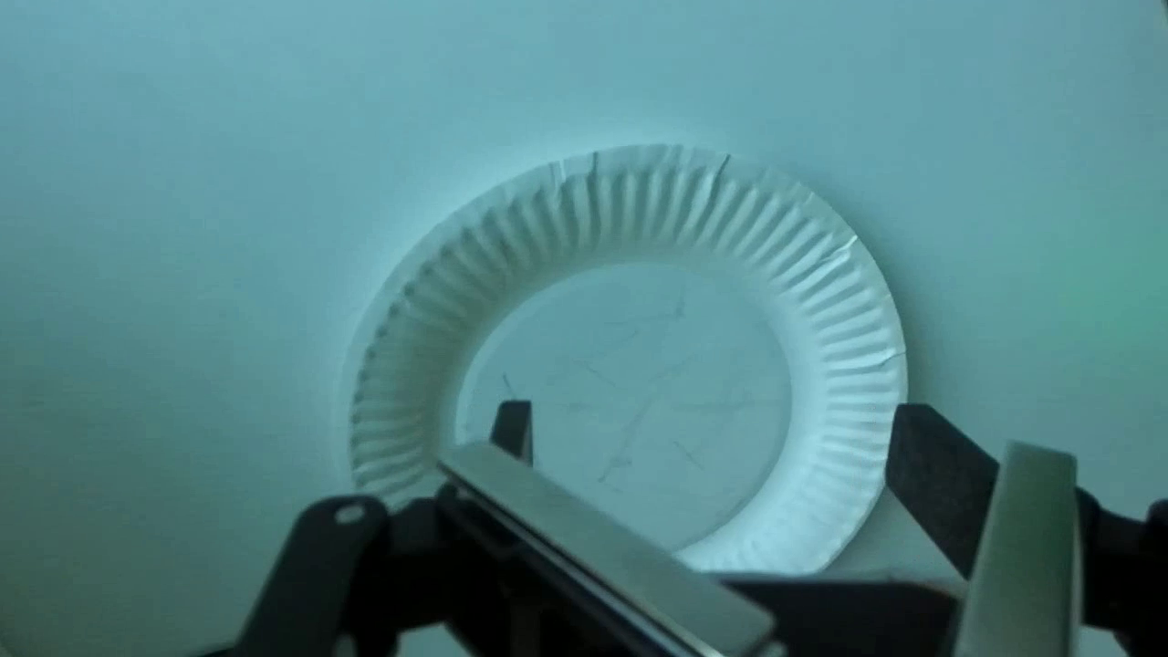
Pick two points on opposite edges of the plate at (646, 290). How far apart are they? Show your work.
Physical size ≈ 20.7 cm
Opposite edges: (379, 293), (903, 400)
Size in the image = √((903 − 379)² + (400 − 293)²) = 535 px
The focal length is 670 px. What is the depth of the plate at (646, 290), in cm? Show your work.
Depth = focal length × physical size ÷ size in the image = 670 × 20.7 ÷ 535 = 25.9 cm
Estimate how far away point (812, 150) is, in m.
0.245
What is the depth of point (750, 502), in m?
0.301
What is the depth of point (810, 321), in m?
0.267
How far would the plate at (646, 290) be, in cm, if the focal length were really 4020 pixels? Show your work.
Depth = focal length × physical size ÷ size in the image = 4020 × 20.7 ÷ 535 = 155.5 cm
